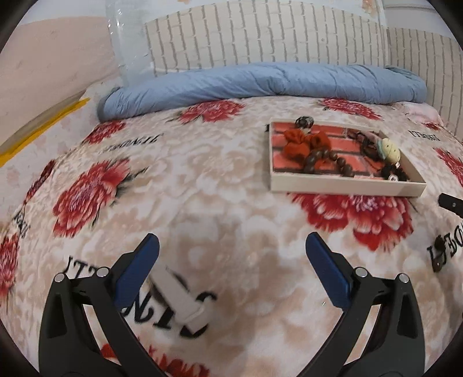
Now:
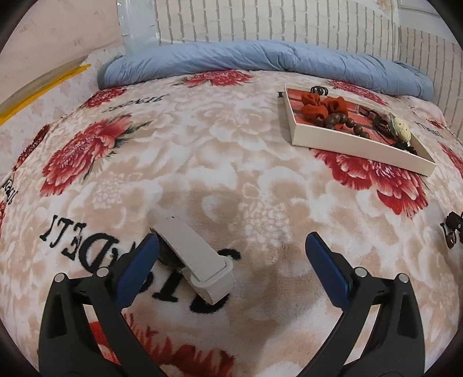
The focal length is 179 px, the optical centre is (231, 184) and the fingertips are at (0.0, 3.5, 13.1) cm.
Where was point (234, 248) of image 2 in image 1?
[213, 290]
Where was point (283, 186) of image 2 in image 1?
[257, 237]
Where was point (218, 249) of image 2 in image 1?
[200, 291]
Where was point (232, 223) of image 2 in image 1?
[212, 271]
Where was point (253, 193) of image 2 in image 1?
[230, 245]
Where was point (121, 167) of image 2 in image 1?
[123, 218]
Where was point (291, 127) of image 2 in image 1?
[270, 174]
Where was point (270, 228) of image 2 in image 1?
[242, 275]
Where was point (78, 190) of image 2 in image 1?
[88, 236]
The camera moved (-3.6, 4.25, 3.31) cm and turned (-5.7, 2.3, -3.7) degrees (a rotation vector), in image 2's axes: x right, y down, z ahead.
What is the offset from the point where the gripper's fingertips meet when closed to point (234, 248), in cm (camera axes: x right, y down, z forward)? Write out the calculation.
Match in image 1: (213, 290)
Lens distortion: too large to triangulate
Depth ≈ 14.3 cm
Right of the camera ≈ 0.3 cm
Down from the camera ≈ 5.3 cm
Offset = (right, down, depth) - fingertips = (0.3, 5.3, 14.3) - (0.0, 3.5, 13.1) = (0.3, 1.8, 1.2) cm
Would closing now pinch that exact spot? no
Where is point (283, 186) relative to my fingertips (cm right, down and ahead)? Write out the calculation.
Match in image 1: (257, 237)
Lens distortion: small
Without the rotation = (257, 237) rotated by (5.7, -2.3, 3.7) degrees = (246, 219)
Parallax in x = 246 - 283 = -37 px
Pixels from centre = 246 - 231 = 15 px
Depth = (focal length · move right - pixels from centre · move ahead) / parallax = (179 · (-3.6) - 15 · 3.31) / (-37) = (-644.4 - 49.65) / (-37) = -694.05 / (-37) = 18.8 cm
Right of the camera = (x - centre x) · depth / focal length = (283 - 231) · 18.8 / 179 = 5.5 cm
Down from the camera = (y - centre y) · depth / focal length = (186 - 184) · 18.8 / 179 = 0.2 cm
Offset = (right, down, depth) - fingertips = (5.5, 0.2, 18.8) - (0.0, 3.5, 13.1) = (5.5, -3.3, 5.7) cm
Would closing now pinch that exact spot? no
